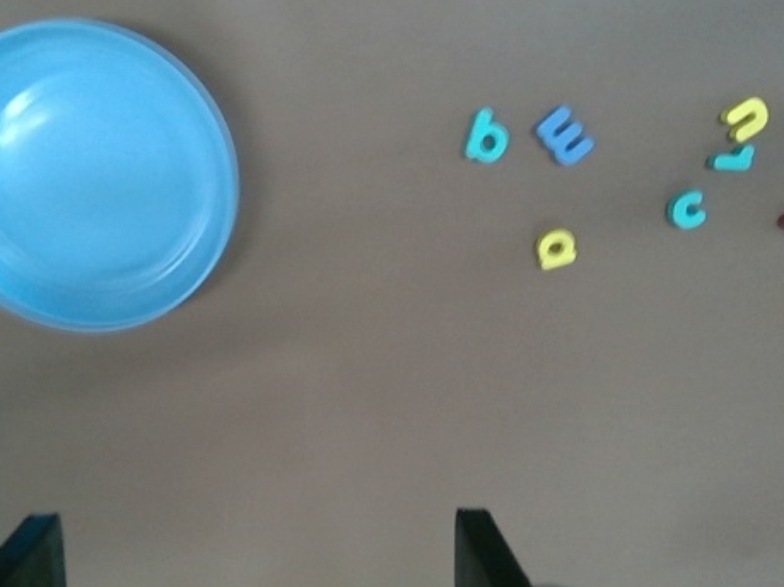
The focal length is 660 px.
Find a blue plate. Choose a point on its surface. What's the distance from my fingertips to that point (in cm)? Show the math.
Where the fingertips would meet: at (262, 523), depth ~ 16.4 cm
Blue plate: at (77, 168), depth ~ 43.2 cm
Ahead = object depth - fingertip depth = 43.2 - 16.4 = 26.8 cm
Right of the fingertips ~ -13.8 cm
Down from the fingertips ~ -13.1 cm
Distance = sqrt(ahead**2 + right**2 + down**2) = sqrt(26.8**2 + (-13.8)**2 + (-13.1)**2) = 32.9 cm
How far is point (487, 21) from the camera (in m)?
0.415
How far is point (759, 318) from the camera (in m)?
0.489
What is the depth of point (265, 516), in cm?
53.3
